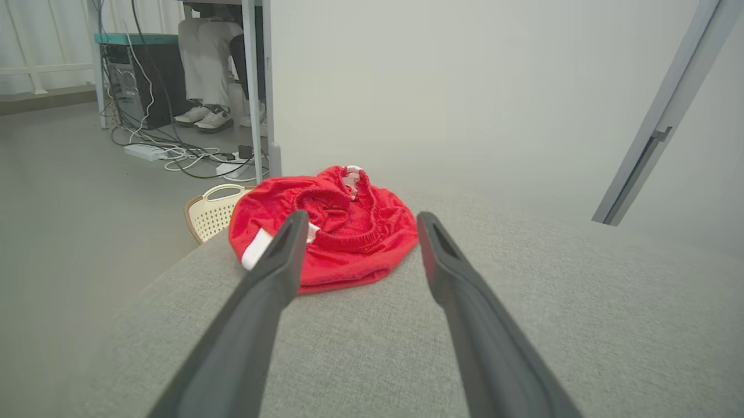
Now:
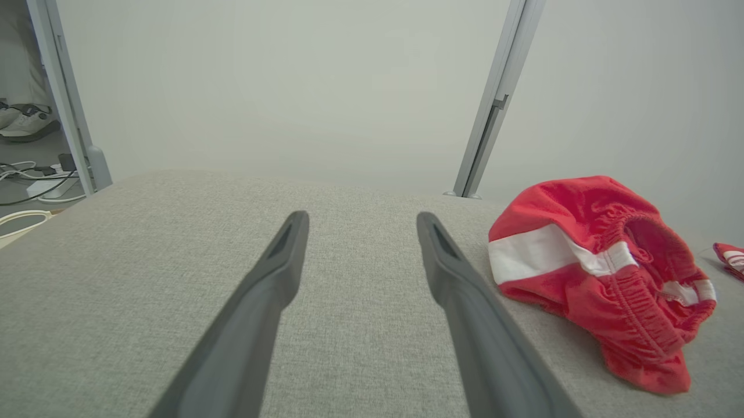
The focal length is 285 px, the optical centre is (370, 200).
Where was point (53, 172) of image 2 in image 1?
[233, 158]
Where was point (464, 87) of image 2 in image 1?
[620, 116]
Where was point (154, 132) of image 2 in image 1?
[321, 136]
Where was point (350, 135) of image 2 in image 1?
[488, 153]
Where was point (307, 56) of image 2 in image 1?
[461, 80]
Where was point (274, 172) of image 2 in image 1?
[409, 179]
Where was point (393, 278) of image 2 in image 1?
[561, 280]
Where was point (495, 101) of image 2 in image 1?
[655, 132]
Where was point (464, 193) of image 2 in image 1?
[602, 224]
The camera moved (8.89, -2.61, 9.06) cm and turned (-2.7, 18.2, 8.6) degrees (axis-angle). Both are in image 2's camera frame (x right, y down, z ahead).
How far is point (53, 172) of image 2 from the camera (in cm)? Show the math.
Match in image 1: (233, 158)
Lens distortion: too large to triangulate
Depth ≈ 102.9 cm
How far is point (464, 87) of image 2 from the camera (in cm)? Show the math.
Match in image 1: (620, 116)
Lens distortion: too large to triangulate
Depth ≈ 64.9 cm
